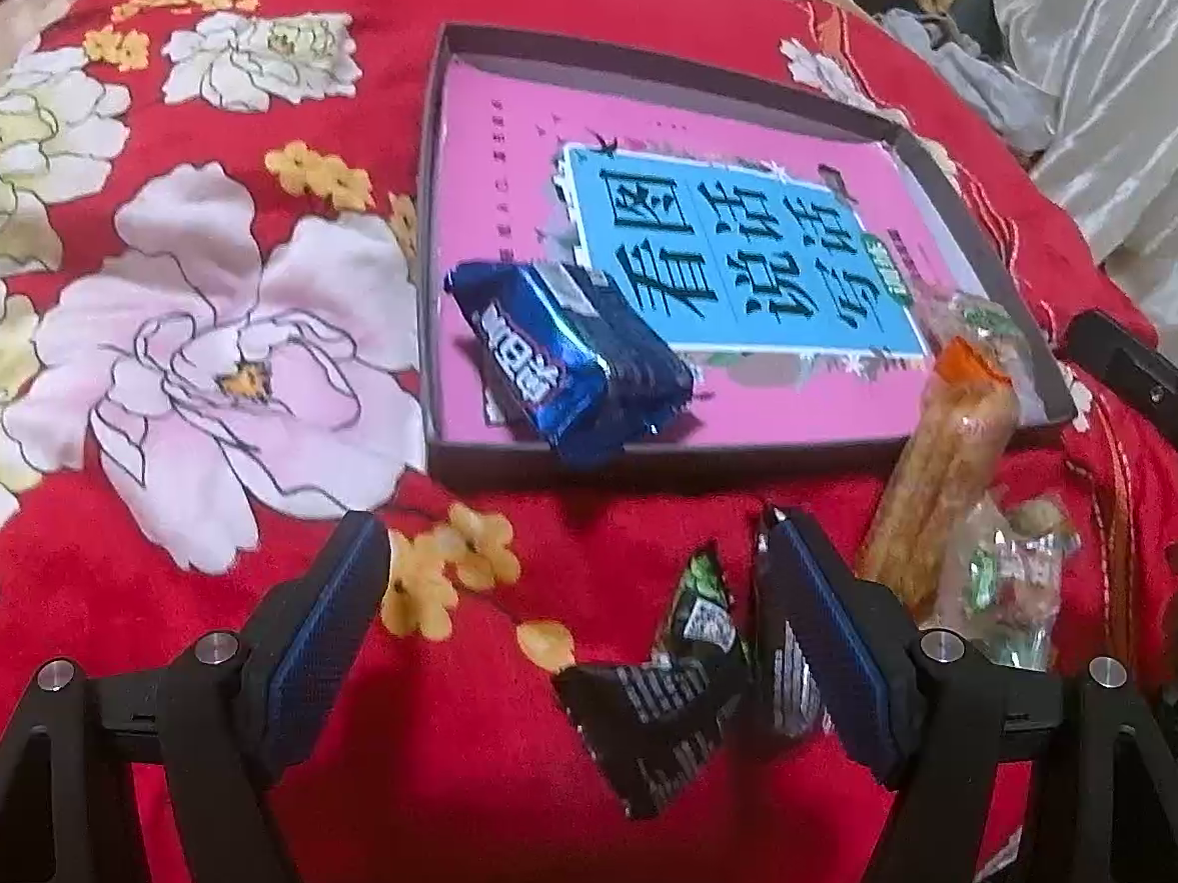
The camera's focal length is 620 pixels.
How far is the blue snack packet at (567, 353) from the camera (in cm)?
17.3
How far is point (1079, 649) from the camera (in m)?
0.193
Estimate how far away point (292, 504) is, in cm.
13.9
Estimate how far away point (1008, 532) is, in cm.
16.3
